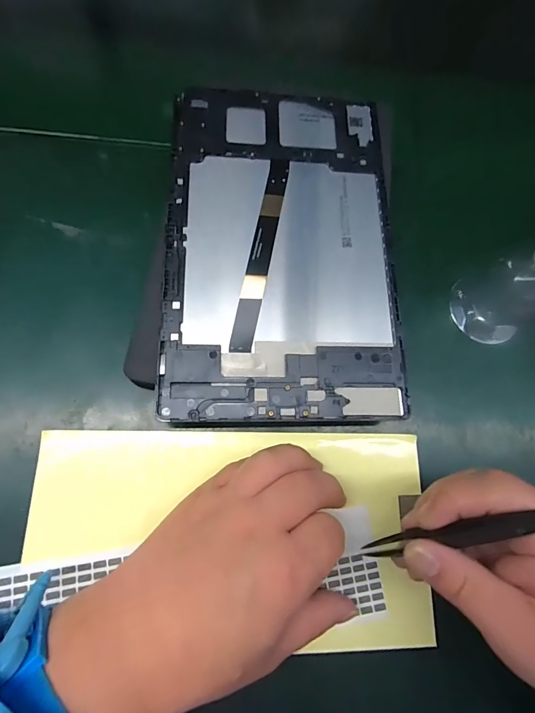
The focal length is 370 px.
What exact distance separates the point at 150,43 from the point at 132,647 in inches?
38.37

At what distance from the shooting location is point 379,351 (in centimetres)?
22.9

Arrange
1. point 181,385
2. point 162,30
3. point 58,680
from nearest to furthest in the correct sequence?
point 58,680
point 181,385
point 162,30

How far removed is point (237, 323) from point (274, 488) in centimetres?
9.9

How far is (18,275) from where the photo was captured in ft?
0.816

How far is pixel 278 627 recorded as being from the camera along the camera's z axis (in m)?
0.159

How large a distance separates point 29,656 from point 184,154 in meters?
0.282

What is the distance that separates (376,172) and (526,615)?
27.0 cm

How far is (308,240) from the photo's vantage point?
0.249 metres

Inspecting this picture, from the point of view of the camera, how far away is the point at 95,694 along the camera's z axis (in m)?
0.143

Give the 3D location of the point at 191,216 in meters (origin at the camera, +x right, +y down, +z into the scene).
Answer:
(-0.050, -0.093, 0.246)

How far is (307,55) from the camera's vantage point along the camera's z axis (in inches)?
31.71

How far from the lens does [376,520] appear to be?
0.236 m

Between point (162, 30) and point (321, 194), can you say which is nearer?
point (321, 194)

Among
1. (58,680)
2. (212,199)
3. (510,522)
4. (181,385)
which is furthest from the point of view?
(212,199)

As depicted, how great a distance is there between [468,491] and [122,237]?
0.863 ft

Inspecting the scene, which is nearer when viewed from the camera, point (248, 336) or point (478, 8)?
point (248, 336)

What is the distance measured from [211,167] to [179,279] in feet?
0.289

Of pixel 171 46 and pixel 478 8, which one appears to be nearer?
pixel 478 8

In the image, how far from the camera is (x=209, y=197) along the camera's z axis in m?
0.252

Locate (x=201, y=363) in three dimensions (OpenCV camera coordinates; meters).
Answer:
(-0.039, 0.004, 0.217)

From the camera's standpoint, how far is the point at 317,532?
18.2 centimetres

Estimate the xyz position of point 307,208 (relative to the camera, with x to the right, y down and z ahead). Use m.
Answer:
(0.027, -0.102, 0.254)
